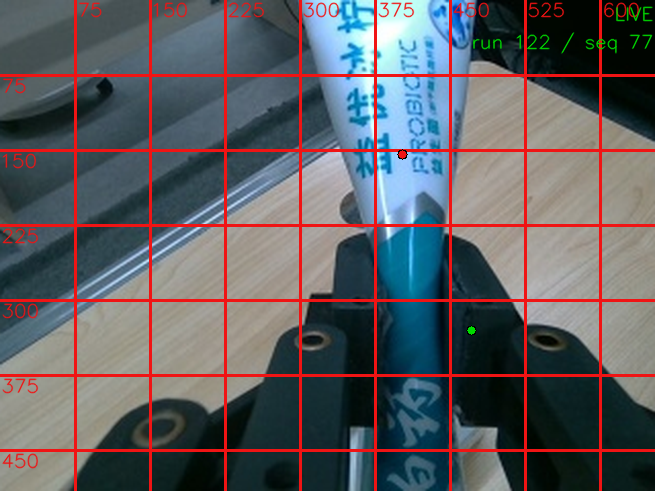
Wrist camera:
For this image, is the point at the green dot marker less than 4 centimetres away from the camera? no
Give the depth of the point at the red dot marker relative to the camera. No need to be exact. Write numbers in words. nine centimetres
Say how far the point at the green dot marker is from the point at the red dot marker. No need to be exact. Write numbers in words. four centimetres
